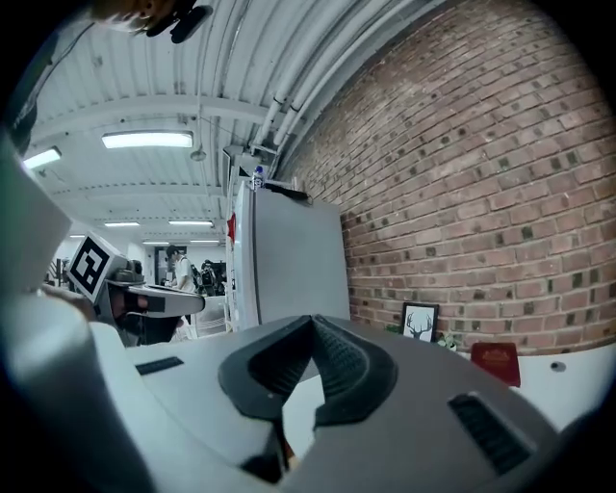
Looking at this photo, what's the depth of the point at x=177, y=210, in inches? about 118.0 in
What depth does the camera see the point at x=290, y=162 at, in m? about 1.677 m
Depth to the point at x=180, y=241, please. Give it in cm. about 385.9 cm
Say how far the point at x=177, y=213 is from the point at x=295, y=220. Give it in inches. about 173.8 in
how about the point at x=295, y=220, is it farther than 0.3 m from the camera yep
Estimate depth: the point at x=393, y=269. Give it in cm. about 63.2 cm
